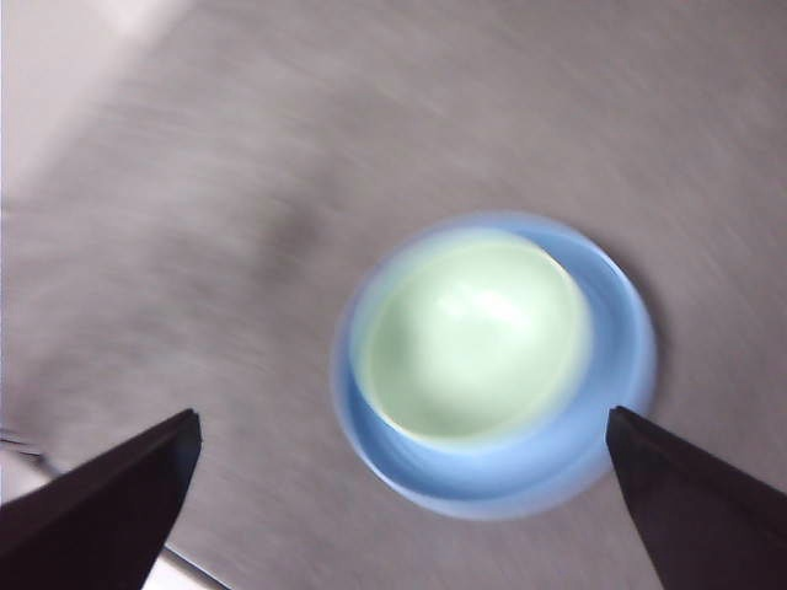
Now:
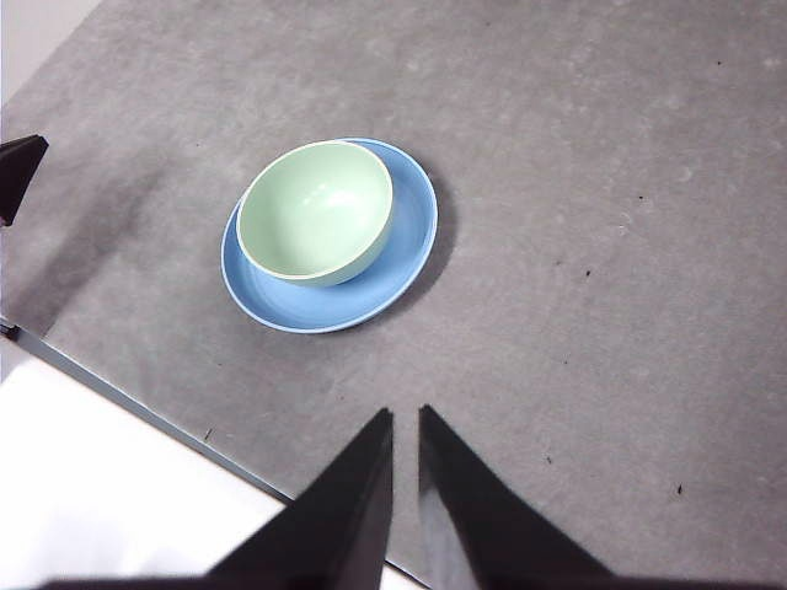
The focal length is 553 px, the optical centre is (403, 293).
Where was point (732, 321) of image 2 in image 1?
out of view
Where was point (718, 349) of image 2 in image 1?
out of view
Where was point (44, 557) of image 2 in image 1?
out of view
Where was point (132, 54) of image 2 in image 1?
[127, 127]
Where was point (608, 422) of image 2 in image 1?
hidden
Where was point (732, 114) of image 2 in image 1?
out of view
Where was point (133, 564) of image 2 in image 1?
out of view
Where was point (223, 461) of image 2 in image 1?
out of view
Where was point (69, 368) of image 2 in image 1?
hidden
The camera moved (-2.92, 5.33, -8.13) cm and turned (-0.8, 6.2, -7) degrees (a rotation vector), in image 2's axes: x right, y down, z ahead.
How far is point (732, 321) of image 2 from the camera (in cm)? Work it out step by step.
Match in image 1: out of view, so can't triangulate
Depth ≈ 39.6 cm
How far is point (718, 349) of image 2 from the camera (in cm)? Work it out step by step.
Match in image 1: out of view, so can't triangulate
Depth ≈ 38.9 cm
